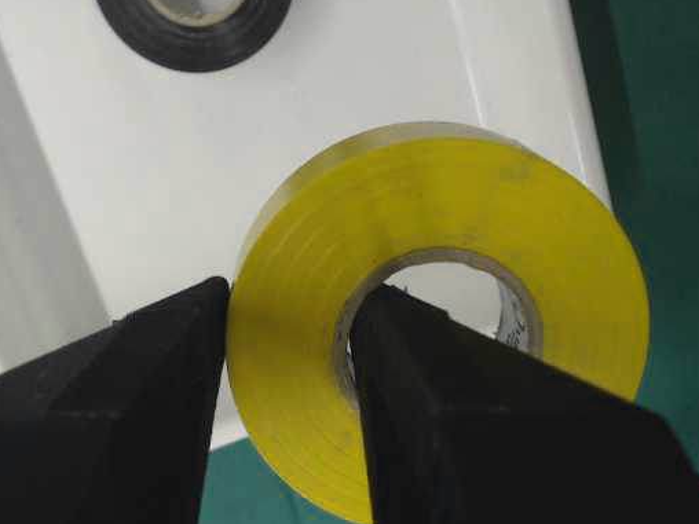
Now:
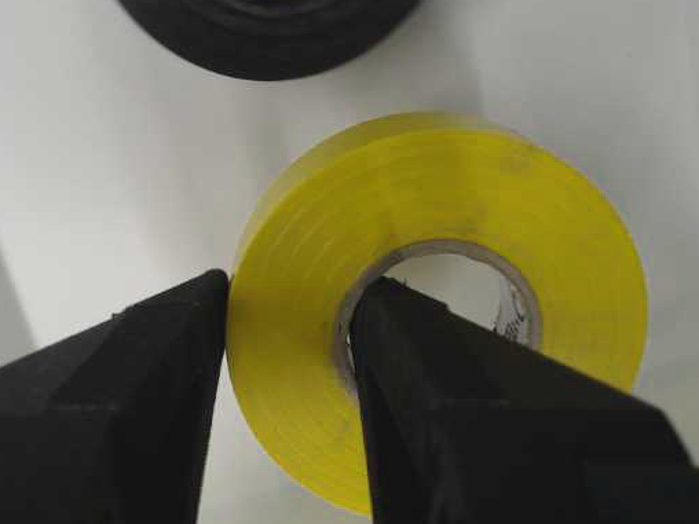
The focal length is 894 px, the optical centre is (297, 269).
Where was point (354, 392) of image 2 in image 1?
moved
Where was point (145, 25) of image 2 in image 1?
[131, 47]
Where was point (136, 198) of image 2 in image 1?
[131, 148]
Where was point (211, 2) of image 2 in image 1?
[166, 32]
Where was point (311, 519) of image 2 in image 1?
hidden
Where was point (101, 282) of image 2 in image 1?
[113, 199]
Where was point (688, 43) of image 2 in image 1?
[451, 37]
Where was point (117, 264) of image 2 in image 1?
[122, 188]
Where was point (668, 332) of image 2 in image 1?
hidden
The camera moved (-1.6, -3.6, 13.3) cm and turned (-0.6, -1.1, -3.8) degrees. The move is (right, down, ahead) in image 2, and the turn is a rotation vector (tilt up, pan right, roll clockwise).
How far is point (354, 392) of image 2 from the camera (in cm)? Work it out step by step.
Match in image 1: it moved, so can't triangulate
Depth: about 14.0 cm
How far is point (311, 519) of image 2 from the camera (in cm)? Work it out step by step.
Match in image 1: hidden, so can't triangulate
Depth: about 21.3 cm
